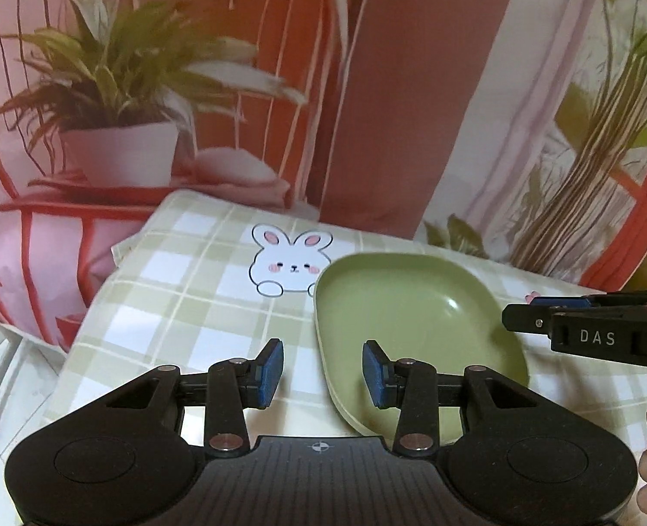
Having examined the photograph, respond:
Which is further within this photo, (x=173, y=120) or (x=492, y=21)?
(x=173, y=120)

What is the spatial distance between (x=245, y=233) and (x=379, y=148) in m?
0.14

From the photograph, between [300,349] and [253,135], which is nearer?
[300,349]

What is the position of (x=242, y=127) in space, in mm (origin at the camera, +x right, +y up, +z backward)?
(-68, 116, -251)

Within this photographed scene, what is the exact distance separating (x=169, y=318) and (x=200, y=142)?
0.525 feet

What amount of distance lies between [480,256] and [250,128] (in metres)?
0.29

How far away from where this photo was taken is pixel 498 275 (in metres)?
0.29

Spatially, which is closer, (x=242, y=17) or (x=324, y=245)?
(x=242, y=17)

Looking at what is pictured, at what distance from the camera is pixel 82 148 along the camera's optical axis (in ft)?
0.78

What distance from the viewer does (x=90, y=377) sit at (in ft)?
0.48

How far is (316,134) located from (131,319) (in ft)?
0.67

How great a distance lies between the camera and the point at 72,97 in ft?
0.63

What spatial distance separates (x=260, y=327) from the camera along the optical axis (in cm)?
20.1

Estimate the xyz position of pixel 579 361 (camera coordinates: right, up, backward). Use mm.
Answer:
(238, -90, -216)

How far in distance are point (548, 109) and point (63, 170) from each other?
479 mm

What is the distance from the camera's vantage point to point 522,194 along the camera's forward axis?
27.6 cm

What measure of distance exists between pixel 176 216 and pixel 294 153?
12.0cm

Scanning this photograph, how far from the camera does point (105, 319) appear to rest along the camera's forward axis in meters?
0.18

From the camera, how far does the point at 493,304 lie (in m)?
0.21

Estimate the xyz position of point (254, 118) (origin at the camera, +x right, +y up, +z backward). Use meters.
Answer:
(-0.058, 0.120, -0.245)

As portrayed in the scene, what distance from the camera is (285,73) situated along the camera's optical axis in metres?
0.21
